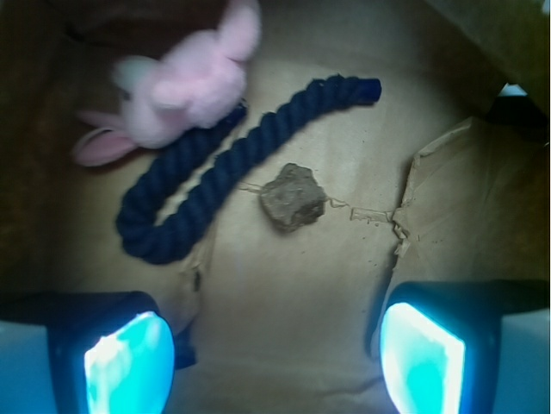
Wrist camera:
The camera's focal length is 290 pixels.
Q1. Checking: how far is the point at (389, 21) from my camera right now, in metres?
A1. It's about 0.136 m away.

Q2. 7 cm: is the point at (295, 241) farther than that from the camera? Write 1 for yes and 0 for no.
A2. 1

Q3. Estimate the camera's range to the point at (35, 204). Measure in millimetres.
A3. Maybe 142 mm.

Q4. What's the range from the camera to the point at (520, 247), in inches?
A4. It's roughly 5.7 in from the lens.

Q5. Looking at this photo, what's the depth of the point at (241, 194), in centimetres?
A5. I'd estimate 15.6 cm.

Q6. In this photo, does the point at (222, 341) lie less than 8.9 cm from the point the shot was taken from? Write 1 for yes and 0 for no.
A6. 0

